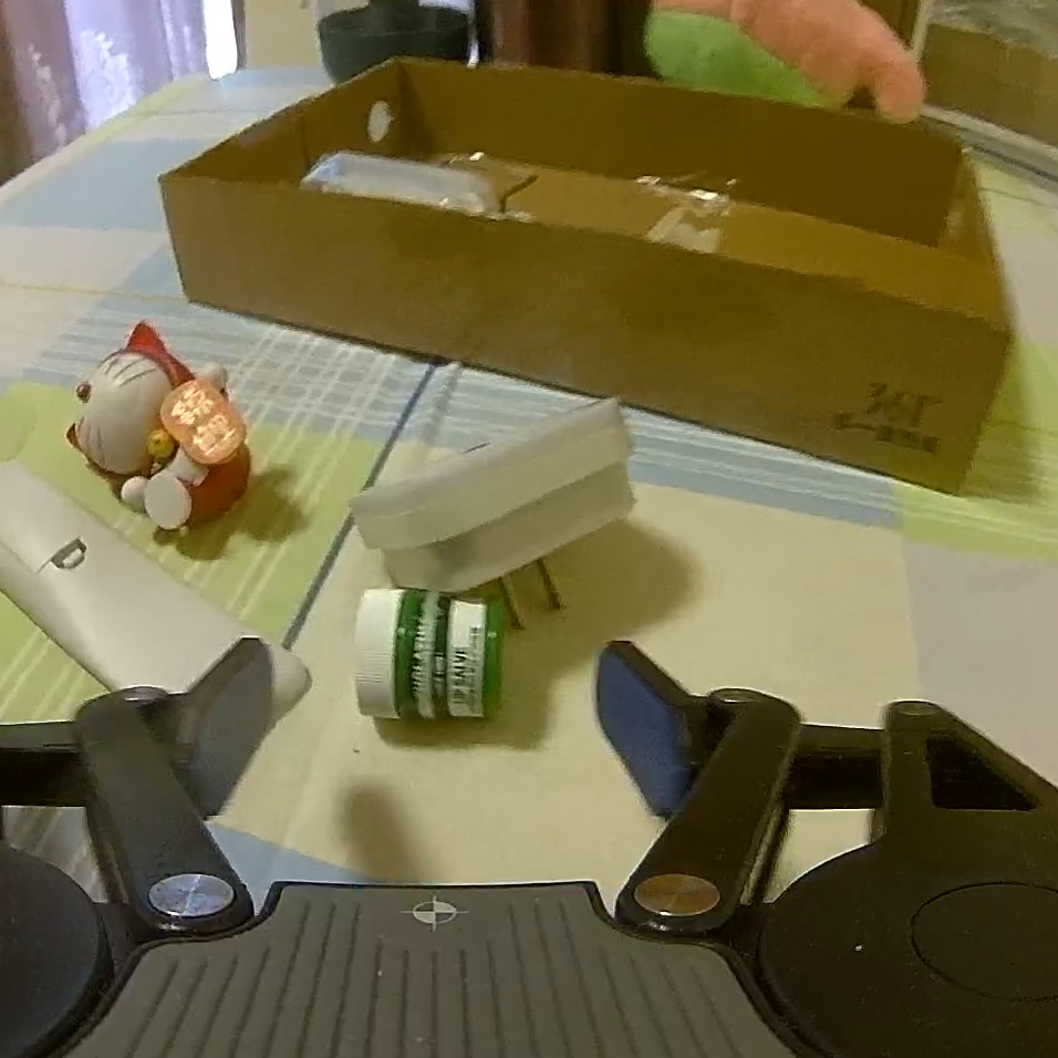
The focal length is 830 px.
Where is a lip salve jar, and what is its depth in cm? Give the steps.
Position in the image: (425, 649)
Opposite edges: (358, 652), (499, 657)
Size in the image = √((499 − 358)² + (657 − 652)²) = 141 px
Real size ≈ 3.1 cm
Depth = focal length × real size ÷ size in the image = 830 × 3.1 ÷ 141 = 18.2 cm
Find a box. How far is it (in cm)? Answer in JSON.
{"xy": [812, 293], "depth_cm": 22.6}
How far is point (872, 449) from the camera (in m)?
0.246
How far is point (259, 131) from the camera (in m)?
0.375
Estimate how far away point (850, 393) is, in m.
0.239
